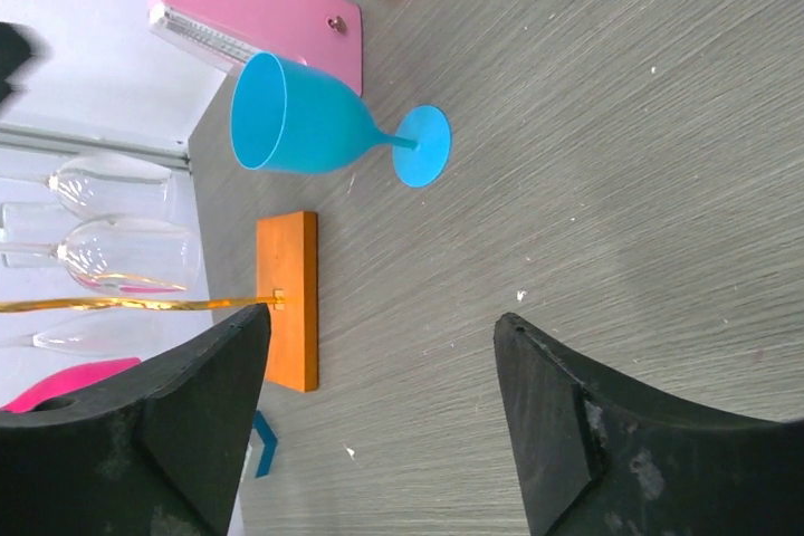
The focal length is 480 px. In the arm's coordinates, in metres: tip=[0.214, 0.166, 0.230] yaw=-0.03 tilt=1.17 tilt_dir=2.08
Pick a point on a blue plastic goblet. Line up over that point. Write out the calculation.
Blue plastic goblet: pixel (302, 127)
Where the gripper would land: (663, 305)
Gap right in the picture ≈ -0.165 m
Gap up in the picture ≈ 0.114 m
Picture right, in the arm's axes = (cos(yaw), sin(yaw)) = (cos(-0.03), sin(-0.03)) = (1.000, -0.030)
Picture up, in the arm's axes = (-sin(yaw), cos(yaw)) = (0.030, 1.000)
Move = gap right × picture right + gap up × picture up = -0.165 × (1.000, -0.030) + 0.114 × (0.030, 1.000) = (-0.162, 0.119) m
Target = tip + move = (0.214, 0.166) + (-0.162, 0.119) = (0.052, 0.285) m
Length of the move = √((-0.162)² + 0.119²) = 0.201 m
Already lined up (within 0.02 m)? 0.201 ≥ 0.02, so no
